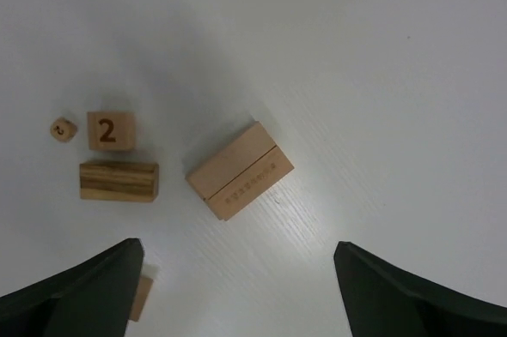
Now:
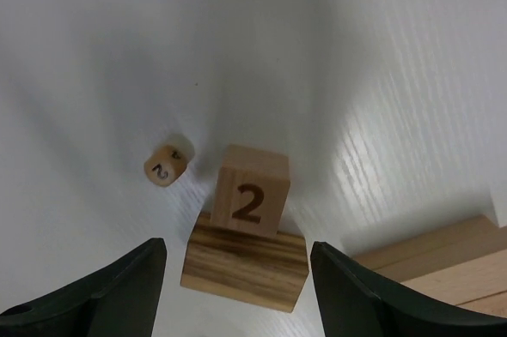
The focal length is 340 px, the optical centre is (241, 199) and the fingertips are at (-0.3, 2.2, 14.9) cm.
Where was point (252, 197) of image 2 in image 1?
[107, 126]
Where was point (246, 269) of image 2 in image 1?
[117, 175]
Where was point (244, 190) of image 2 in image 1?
[102, 123]
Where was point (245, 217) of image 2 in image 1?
[107, 139]
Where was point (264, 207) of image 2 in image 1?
[115, 131]
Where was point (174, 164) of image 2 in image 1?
[67, 125]
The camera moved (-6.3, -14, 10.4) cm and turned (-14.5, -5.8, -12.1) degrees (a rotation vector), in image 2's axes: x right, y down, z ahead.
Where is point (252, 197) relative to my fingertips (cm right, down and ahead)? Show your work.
Match in image 1: (107, 126)
Lens distortion: small
Without the rotation = (107, 126) rotated by (14.5, 5.8, 12.1) degrees = (163, 8)
Parallax in y = 8 - 197 = -189 px
Pixels from centre = 8 - 199 = -191 px
Depth = (focal length * move down - pixels from centre * move ahead) / parallax = (340 * (-14) - (-191) * 10.4) / (-189) = (-4760 - (-1986.4)) / (-189) = -2773.6 / (-189) = 14.7 cm
Right of the camera = (x - centre x) * depth / focal length = (252 - 241) * 14.7 / 340 = 0.5 cm
Down from the camera = (y - centre y) * depth / focal length = (197 - 199) * 14.7 / 340 = -0.1 cm
Offset = (right, down, depth) - fingertips = (0.5, -0.1, 14.7) - (-0.3, 2.2, 14.9) = (0.8, -2.3, -0.2) cm
Between the fingers? no
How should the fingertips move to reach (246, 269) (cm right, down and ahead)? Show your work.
Match in image 1: (117, 175)
Lens distortion: small
Without the rotation = (117, 175) rotated by (14.5, 5.8, 12.1) degrees = (166, 64)
Parallax in y = 64 - 269 = -205 px
Pixels from centre = 64 - 199 = -135 px
Depth = (focal length * move down - pixels from centre * move ahead) / parallax = (340 * (-14) - (-135) * 10.4) / (-205) = (-4760 - (-1404)) / (-205) = -3356 / (-205) = 16.4 cm
Right of the camera = (x - centre x) * depth / focal length = (246 - 241) * 16.4 / 340 = 0.2 cm
Down from the camera = (y - centre y) * depth / focal length = (269 - 199) * 16.4 / 340 = 3.4 cm
Offset = (right, down, depth) - fingertips = (0.2, 3.4, 16.4) - (-0.3, 2.2, 14.9) = (0.5, 1.2, 1.5) cm
Between the fingers? no
